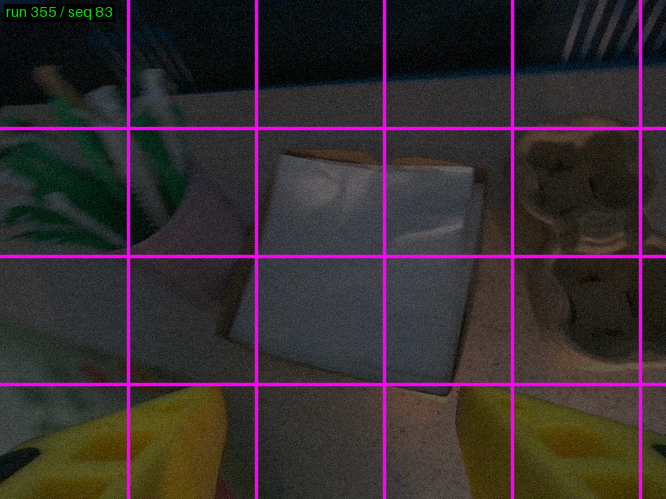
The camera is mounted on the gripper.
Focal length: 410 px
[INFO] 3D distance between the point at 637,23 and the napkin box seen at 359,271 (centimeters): 40.6
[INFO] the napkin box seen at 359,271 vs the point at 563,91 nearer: napkin box seen at 359,271
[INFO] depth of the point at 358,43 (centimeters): 50.8
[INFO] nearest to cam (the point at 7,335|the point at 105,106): point at 7,335
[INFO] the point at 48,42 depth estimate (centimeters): 57.3
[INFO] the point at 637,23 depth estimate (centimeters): 43.7
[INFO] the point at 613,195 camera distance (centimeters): 33.9
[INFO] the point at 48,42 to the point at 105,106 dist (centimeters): 44.6
